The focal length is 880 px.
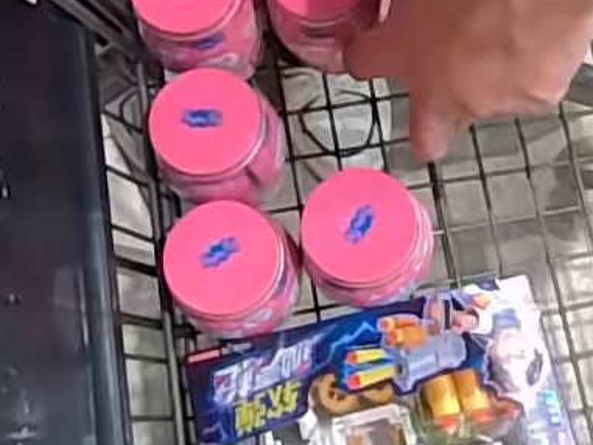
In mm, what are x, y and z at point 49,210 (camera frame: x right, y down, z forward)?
(-94, -4, 343)

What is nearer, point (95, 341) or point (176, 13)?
point (95, 341)

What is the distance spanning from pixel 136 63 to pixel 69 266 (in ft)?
0.560

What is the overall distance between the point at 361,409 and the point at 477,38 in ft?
0.634

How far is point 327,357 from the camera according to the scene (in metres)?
0.425

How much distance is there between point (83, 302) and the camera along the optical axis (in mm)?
347

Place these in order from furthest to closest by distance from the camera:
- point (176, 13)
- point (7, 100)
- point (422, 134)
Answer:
point (176, 13)
point (422, 134)
point (7, 100)

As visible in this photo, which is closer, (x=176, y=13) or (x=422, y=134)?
(x=422, y=134)

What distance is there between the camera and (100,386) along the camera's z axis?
34.1 centimetres

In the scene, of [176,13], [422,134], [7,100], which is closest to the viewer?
[7,100]

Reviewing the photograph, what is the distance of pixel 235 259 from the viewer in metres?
0.412

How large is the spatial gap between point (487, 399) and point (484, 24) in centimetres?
18.5

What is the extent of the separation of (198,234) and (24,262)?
0.105 m

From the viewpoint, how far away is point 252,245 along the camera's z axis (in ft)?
1.352

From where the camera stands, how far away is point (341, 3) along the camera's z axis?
17.40 inches

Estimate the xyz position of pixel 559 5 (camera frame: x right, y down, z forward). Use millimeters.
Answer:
(89, -73, 292)

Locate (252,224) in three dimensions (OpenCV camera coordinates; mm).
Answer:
(-20, 1, 413)

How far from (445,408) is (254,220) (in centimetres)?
12.8

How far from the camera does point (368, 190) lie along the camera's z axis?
0.408 metres

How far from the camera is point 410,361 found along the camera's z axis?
1.368 feet

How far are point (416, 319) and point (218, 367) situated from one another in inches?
3.93

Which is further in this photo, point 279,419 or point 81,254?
point 279,419

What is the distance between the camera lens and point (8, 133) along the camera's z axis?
0.336 meters
